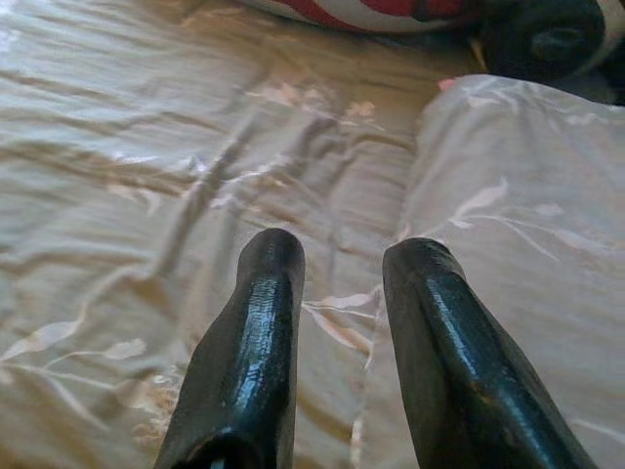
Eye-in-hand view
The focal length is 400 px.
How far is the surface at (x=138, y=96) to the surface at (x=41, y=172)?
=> 16.1cm.
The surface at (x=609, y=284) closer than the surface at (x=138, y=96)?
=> Yes.
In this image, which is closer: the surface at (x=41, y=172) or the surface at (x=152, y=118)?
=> The surface at (x=41, y=172).
